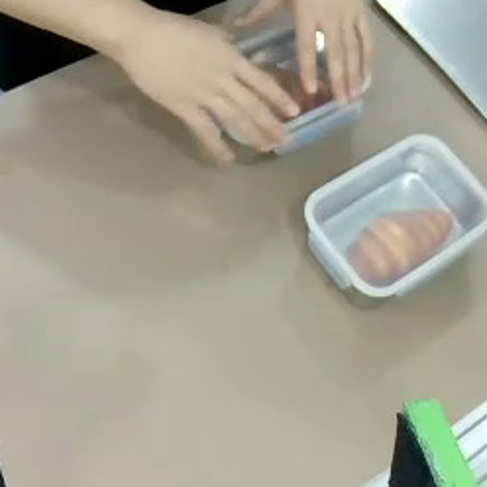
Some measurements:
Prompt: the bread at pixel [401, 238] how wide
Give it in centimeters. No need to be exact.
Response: 6 centimeters

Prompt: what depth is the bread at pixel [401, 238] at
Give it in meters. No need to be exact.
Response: 0.71 meters

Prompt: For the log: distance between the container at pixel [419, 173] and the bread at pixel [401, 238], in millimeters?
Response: 111 millimeters

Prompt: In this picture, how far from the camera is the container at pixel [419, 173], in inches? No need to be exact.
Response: 31 inches

